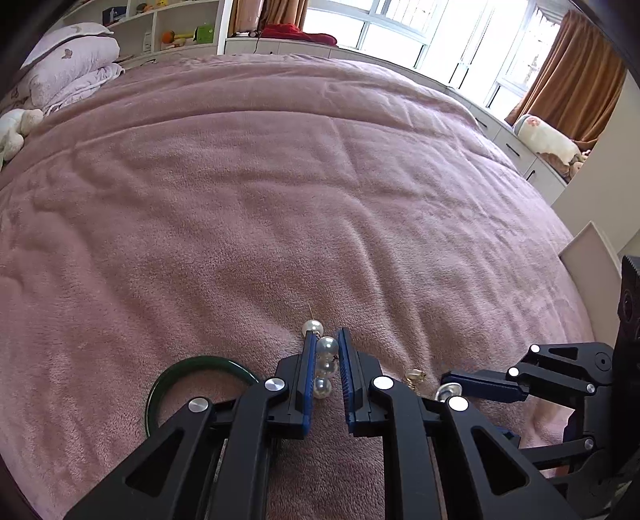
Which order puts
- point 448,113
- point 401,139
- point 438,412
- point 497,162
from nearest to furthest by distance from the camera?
1. point 438,412
2. point 401,139
3. point 497,162
4. point 448,113

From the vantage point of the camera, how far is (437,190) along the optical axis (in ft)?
0.856

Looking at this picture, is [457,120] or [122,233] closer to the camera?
[122,233]

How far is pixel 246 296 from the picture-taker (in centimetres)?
14.1

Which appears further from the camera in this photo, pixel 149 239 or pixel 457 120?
pixel 457 120

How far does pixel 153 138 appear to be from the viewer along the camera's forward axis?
225 mm

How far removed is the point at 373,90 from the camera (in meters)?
0.421

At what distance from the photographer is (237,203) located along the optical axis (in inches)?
7.22

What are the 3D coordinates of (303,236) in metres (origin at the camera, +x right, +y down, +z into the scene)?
(-0.014, -0.029, 0.174)

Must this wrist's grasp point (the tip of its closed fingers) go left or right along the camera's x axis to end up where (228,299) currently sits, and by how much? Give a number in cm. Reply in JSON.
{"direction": "left", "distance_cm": 5.6}

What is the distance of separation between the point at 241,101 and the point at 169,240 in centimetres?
28.8

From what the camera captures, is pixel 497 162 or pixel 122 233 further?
pixel 497 162

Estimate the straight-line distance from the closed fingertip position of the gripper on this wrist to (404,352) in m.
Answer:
0.052

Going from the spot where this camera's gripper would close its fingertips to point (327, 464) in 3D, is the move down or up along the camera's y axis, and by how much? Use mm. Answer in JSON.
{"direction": "down", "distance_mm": 59}

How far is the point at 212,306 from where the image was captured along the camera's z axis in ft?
0.438

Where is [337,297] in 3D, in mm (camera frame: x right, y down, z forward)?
(9, 13, 151)

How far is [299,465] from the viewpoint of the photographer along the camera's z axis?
9.4 cm

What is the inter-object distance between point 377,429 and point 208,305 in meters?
0.112

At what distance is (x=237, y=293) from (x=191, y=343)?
0.041 meters

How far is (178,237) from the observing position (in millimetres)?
156

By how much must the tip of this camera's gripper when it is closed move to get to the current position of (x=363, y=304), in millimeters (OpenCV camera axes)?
(26, -17, 22)

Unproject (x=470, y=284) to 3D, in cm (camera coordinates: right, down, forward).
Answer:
(12.4, 0.7, 18.0)

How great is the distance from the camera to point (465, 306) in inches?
6.51

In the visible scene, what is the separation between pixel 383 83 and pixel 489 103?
2.258 meters

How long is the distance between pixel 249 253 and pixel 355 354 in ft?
0.324

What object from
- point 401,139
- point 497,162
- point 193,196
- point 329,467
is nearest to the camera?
point 329,467

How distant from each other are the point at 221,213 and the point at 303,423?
0.160m
